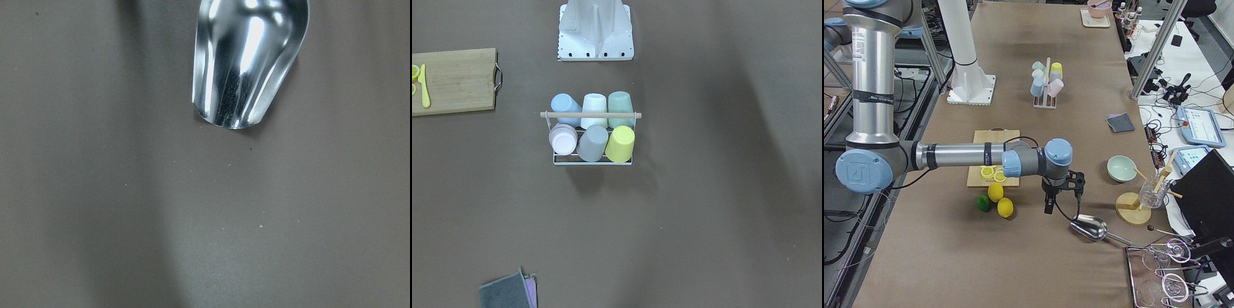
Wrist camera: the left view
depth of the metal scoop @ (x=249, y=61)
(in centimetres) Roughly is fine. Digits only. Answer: 28
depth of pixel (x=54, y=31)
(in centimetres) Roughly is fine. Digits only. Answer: 29
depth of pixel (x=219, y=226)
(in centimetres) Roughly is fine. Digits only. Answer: 30
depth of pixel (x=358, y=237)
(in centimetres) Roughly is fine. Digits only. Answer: 30
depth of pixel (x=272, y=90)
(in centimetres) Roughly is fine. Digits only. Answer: 28
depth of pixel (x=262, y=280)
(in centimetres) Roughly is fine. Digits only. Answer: 30
